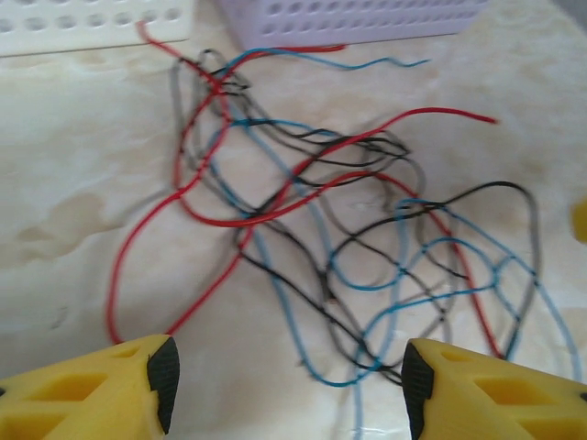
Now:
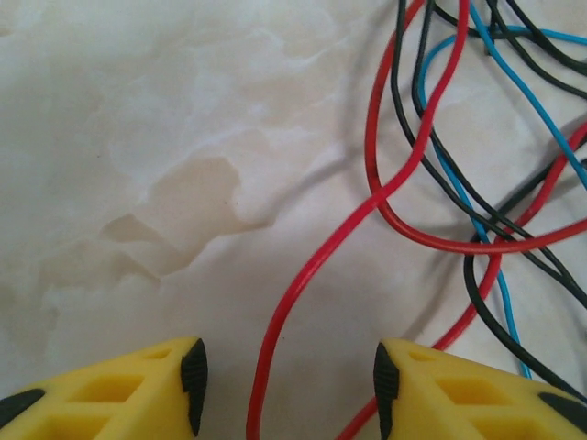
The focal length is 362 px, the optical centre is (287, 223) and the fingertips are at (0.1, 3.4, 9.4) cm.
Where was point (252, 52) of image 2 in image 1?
[111, 137]
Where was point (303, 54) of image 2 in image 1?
[141, 137]
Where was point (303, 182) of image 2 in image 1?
[141, 202]
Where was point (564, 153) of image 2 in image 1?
[292, 177]
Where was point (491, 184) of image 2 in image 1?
[254, 197]
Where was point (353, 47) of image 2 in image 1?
[170, 133]
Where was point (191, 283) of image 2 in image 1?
[75, 261]
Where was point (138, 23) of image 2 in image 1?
[39, 125]
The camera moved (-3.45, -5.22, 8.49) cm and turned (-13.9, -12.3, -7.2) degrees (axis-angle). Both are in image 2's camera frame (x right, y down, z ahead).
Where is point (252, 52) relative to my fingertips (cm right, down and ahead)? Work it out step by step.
In image 1: (111, 137)
Lens distortion: small
Without the rotation = (111, 137) rotated by (13.9, 12.3, 7.2) degrees = (205, 30)
Parallax in x = 205 - 252 = -47 px
Pixels from centre = 205 - 287 = -82 px
Depth = (focal length * move right - pixels from centre * move ahead) / parallax = (362 * (-3.45) - (-82) * 8.49) / (-47) = (-1248.9 - (-696.18)) / (-47) = -552.72 / (-47) = 11.8 cm
Right of the camera = (x - centre x) * depth / focal length = (252 - 287) * 11.8 / 362 = -1.1 cm
Down from the camera = (y - centre y) * depth / focal length = (52 - 223) * 11.8 / 362 = -5.6 cm
Offset = (right, down, depth) - fingertips = (-1.1, -5.6, 11.8) - (0.1, 3.4, 9.4) = (-1.2, -9.0, 2.4) cm
Between the fingers? no
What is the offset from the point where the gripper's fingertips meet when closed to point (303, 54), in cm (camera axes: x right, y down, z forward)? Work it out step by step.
In image 1: (141, 137)
Lens distortion: small
Without the rotation = (141, 137) rotated by (13.9, 12.3, 7.2) degrees = (234, 31)
Parallax in x = 234 - 303 = -69 px
Pixels from centre = 234 - 287 = -53 px
Depth = (focal length * move right - pixels from centre * move ahead) / parallax = (362 * (-3.45) - (-53) * 8.49) / (-69) = (-1248.9 - (-449.97)) / (-69) = -798.93 / (-69) = 11.6 cm
Right of the camera = (x - centre x) * depth / focal length = (303 - 287) * 11.6 / 362 = 0.5 cm
Down from the camera = (y - centre y) * depth / focal length = (54 - 223) * 11.6 / 362 = -5.4 cm
Offset = (right, down, depth) - fingertips = (0.5, -5.4, 11.6) - (0.1, 3.4, 9.4) = (0.4, -8.8, 2.2) cm
Between the fingers? no
